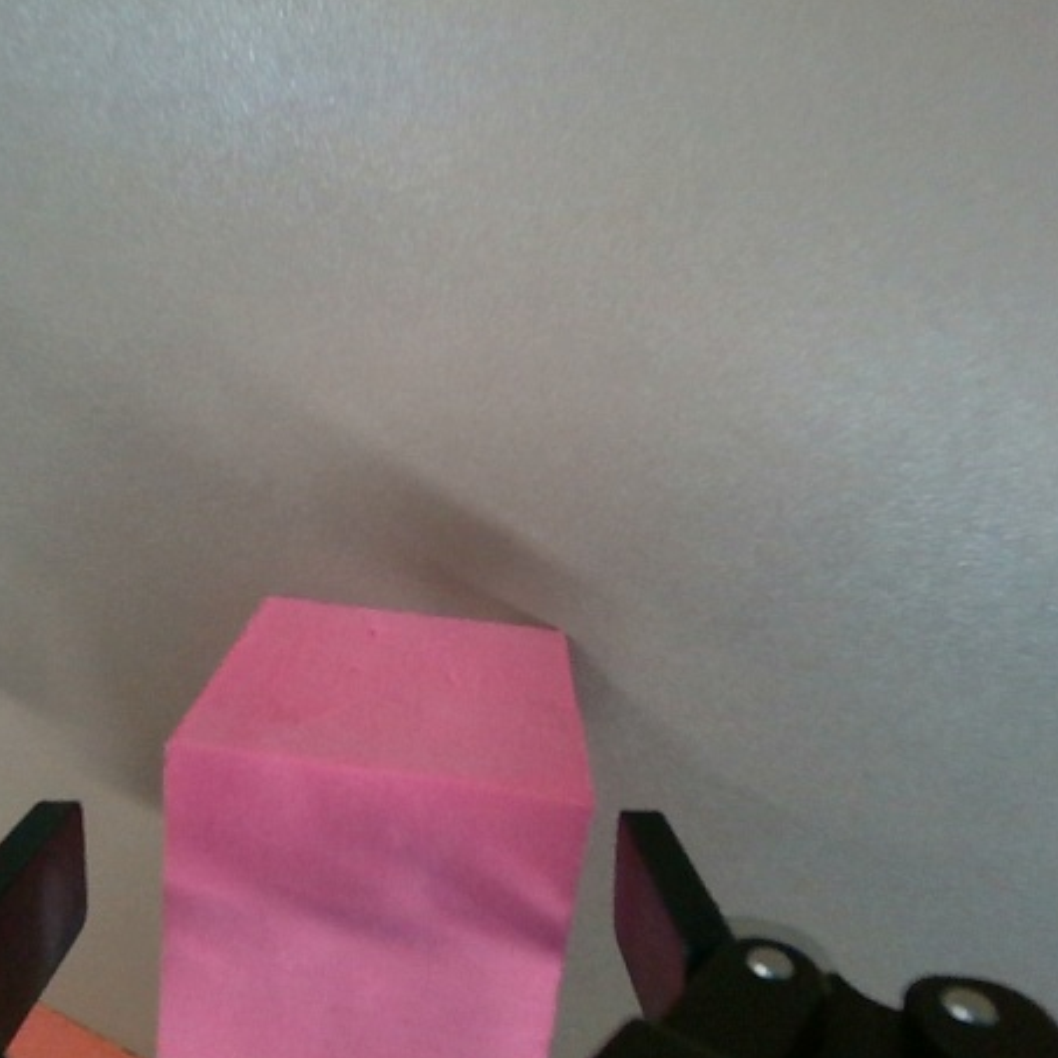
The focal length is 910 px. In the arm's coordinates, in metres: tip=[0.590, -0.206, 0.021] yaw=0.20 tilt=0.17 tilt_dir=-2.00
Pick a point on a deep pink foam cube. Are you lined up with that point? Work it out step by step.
Deep pink foam cube: pixel (379, 790)
Spot straight below the gripper: (352, 856)
Gap right in the picture ~ 0.011 m
Gap up in the picture ~ 0.033 m
Picture right, in the arm's axes = (cos(yaw), sin(yaw)) = (cos(0.20), sin(0.20)) = (0.980, 0.199)
Picture up, in the arm's axes = (-sin(yaw), cos(yaw)) = (-0.199, 0.980)
Move = gap right * picture right + gap up * picture up = 0.011 * (0.980, 0.199) + 0.033 * (-0.199, 0.980) = (0.004, 0.035) m
Target = tip + move = (0.590, -0.206) + (0.004, 0.035) = (0.594, -0.171) m
Length of the move = sqrt(0.004**2 + 0.035**2) = 0.035 m
Lined up (within 0.02 m)? 0.035 >= 0.02, so no
